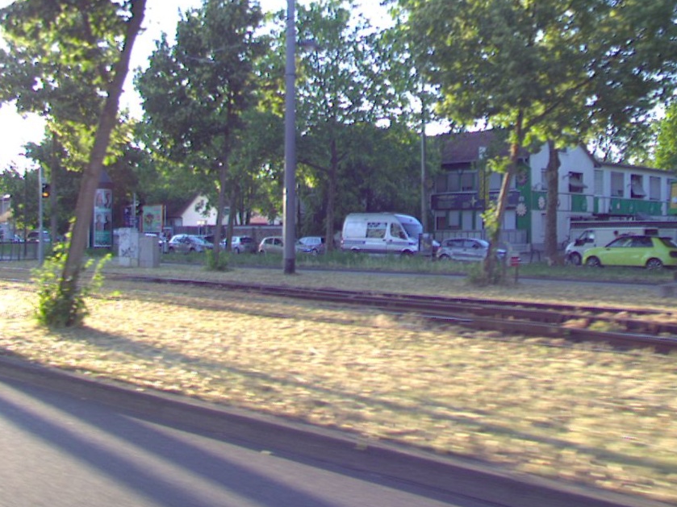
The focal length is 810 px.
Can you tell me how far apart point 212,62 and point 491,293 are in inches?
440

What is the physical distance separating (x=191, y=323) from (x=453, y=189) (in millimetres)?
50820

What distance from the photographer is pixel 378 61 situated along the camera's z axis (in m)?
41.4

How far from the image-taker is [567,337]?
1029 centimetres

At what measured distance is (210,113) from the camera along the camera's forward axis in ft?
80.9

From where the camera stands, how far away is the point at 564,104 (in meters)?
17.4

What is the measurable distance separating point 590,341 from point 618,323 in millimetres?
1287

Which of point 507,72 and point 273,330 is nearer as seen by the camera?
point 273,330

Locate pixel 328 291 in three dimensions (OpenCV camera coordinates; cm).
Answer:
(-20, 81, 1783)

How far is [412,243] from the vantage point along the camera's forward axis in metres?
39.3

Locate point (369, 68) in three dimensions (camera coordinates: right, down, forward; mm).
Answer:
(1634, -9209, 40827)

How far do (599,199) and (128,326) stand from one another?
59594mm

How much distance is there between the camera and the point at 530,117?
760 inches

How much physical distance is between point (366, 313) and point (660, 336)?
13.8 feet

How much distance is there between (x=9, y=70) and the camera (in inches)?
1167

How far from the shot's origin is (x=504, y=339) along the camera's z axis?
936 centimetres

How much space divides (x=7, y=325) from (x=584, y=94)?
1331cm

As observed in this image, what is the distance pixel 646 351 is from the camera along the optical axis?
9.23m

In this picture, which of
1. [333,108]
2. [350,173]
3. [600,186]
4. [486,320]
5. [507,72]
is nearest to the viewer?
[486,320]

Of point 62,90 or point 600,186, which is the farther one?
point 600,186

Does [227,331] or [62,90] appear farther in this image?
[62,90]

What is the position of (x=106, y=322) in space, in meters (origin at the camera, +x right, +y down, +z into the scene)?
(-3.29, 0.94, 11.61)

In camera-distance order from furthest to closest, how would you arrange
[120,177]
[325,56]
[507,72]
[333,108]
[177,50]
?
[120,177]
[333,108]
[325,56]
[177,50]
[507,72]
